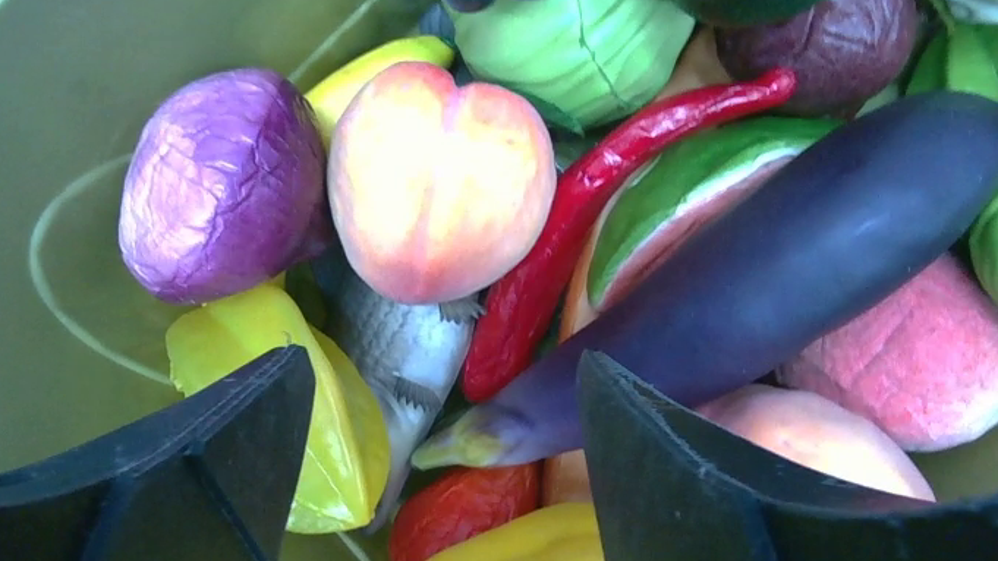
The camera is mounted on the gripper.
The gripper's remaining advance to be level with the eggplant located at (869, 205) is 38 mm.
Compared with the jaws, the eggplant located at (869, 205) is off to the right.
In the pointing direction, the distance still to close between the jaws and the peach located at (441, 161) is 58 mm.
